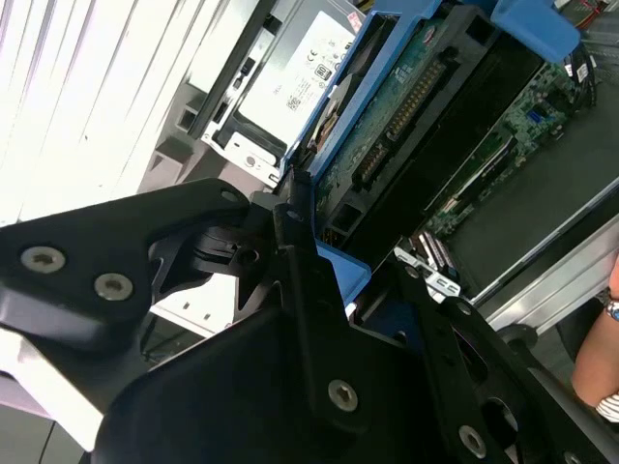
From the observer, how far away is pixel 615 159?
358 millimetres

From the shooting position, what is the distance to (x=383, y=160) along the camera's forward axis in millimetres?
126

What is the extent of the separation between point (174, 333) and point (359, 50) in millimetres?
1689

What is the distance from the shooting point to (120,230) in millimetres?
83

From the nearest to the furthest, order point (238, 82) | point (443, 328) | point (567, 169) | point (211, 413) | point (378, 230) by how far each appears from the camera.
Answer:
point (211, 413)
point (443, 328)
point (378, 230)
point (238, 82)
point (567, 169)

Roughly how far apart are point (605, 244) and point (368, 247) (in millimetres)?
621

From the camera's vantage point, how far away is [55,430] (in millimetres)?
1144

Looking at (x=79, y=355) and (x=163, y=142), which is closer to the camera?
(x=79, y=355)

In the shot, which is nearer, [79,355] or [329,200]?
[79,355]

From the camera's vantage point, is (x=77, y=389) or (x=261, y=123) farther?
(x=261, y=123)

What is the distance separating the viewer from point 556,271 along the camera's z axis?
0.608m

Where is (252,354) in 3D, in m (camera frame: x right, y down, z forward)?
(-0.011, 0.024, 0.074)

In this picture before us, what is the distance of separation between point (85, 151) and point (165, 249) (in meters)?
0.504

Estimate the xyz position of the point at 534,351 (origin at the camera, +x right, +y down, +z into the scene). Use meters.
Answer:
(0.471, 0.255, 0.789)

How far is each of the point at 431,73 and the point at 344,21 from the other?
0.683 ft

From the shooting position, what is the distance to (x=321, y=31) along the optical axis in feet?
0.960

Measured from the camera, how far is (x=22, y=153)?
0.516 meters

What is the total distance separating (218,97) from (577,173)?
363 millimetres

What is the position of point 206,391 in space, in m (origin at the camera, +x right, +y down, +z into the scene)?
(-0.017, 0.027, 0.063)

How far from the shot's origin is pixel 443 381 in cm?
8.2

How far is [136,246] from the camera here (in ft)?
0.269

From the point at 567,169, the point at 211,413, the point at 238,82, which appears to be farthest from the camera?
the point at 567,169

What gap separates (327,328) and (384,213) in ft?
0.206
